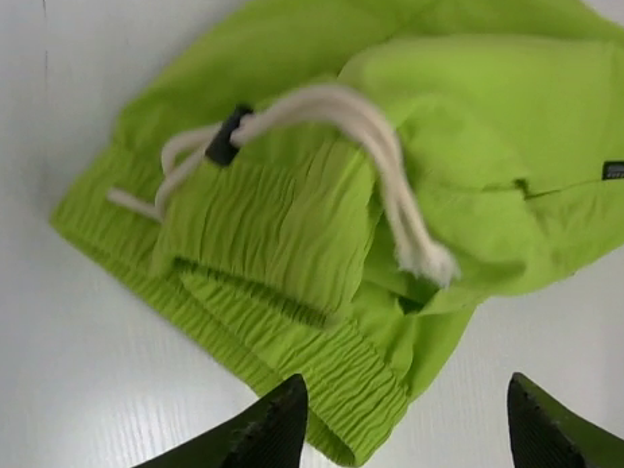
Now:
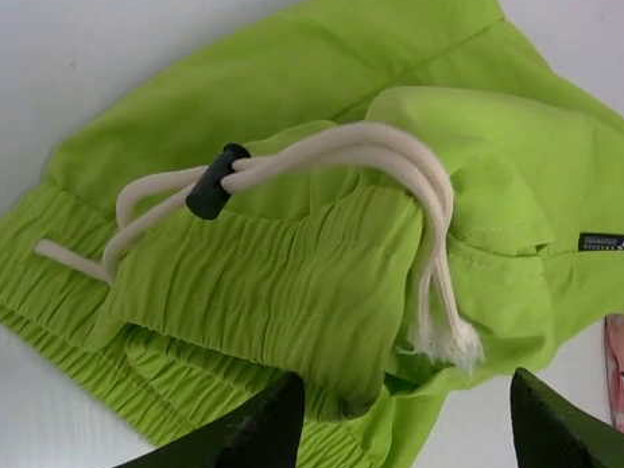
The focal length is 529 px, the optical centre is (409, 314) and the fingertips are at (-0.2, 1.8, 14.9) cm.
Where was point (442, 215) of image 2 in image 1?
[387, 161]
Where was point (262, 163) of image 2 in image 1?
[254, 121]
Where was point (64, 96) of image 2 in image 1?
[121, 68]
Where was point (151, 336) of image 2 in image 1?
[194, 266]
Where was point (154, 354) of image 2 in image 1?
[203, 280]
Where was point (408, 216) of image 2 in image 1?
[356, 163]
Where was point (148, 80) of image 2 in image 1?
[186, 49]
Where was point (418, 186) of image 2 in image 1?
[361, 139]
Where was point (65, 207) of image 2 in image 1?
[127, 160]
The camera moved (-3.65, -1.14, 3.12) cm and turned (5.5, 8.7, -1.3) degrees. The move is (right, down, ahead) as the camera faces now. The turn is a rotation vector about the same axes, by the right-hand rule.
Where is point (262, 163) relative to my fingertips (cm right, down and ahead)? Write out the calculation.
Match in image 1: (254, 121)
Lens distortion: small
Corrected for the turn = (254, 121) rotated by (-5.5, -8.7, 1.3) degrees = (173, 163)
Shift in x = 173 - 262 = -89 px
Pixels from centre = 173 - 409 = -236 px
Depth = (focal length * move right - pixels from centre * move ahead) / shift = (529 * (-3.65) - (-236) * 3.12) / (-89) = (-1930.85 - (-736.32)) / (-89) = -1194.53 / (-89) = 13.4 cm
Right of the camera = (x - centre x) * depth / focal length = (262 - 409) * 13.4 / 529 = -3.7 cm
Down from the camera = (y - centre y) * depth / focal length = (163 - 314) * 13.4 / 529 = -3.8 cm
From the fingertips = (right, down, depth) - fingertips = (-3.7, -3.8, 13.4) - (-0.2, 1.8, 14.9) = (-3.5, -5.6, -1.5) cm
Between the fingers? no
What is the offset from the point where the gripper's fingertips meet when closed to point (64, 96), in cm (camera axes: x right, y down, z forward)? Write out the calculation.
Match in image 1: (121, 68)
Lens distortion: small
Corrected for the turn = (121, 68) rotated by (-5.5, -8.7, 1.3) degrees = (28, 99)
Shift in x = 28 - 64 = -36 px
Pixels from centre = 28 - 409 = -381 px
Depth = (focal length * move right - pixels from centre * move ahead) / shift = (529 * (-3.65) - (-381) * 3.12) / (-36) = (-1930.85 - (-1188.72)) / (-36) = -742.13 / (-36) = 20.6 cm
Right of the camera ≈ -13.6 cm
Down from the camera ≈ -8.6 cm
From the fingertips = (right, down, depth) - fingertips = (-13.6, -8.6, 20.6) - (-0.2, 1.8, 14.9) = (-13.4, -10.4, 5.7) cm
Between the fingers? no
